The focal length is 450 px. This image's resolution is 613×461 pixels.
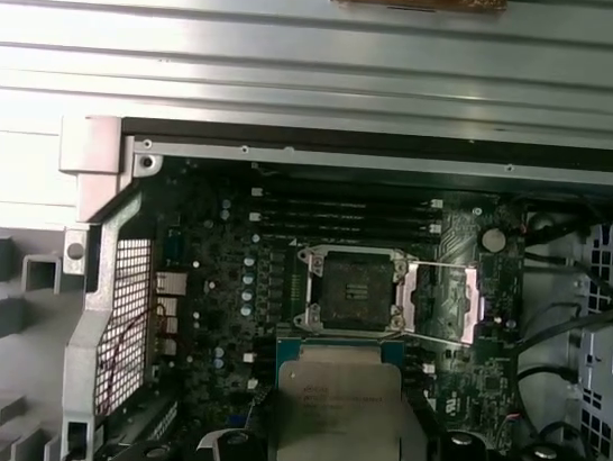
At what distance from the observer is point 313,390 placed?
15.4cm

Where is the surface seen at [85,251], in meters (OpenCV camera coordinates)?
(-0.121, 0.011, 0.244)

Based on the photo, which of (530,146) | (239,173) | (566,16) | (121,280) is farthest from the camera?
(566,16)

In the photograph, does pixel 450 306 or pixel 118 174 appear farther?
pixel 450 306

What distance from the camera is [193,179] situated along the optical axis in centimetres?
37.7

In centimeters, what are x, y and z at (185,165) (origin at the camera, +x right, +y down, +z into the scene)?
(-8.4, -4.5, 31.1)

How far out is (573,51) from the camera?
1.312ft

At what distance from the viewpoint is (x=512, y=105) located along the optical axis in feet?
1.316

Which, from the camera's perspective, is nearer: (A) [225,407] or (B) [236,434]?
(B) [236,434]

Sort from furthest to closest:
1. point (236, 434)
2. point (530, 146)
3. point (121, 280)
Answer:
point (121, 280) > point (530, 146) > point (236, 434)

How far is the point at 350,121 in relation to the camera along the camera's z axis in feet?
1.316

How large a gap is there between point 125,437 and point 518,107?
1.341ft

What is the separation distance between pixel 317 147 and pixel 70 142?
12.7 centimetres

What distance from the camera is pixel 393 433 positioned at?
152 millimetres

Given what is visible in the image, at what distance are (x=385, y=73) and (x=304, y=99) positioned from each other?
0.252ft

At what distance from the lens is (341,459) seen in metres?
0.152

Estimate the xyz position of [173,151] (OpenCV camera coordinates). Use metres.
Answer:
(-0.068, -0.041, 0.230)

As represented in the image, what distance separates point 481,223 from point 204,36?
29.5 cm

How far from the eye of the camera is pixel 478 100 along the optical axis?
401mm

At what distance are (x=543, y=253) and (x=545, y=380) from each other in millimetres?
113

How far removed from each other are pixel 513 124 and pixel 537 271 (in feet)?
0.442

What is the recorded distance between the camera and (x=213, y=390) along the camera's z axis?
0.377 meters

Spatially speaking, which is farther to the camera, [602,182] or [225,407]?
[225,407]
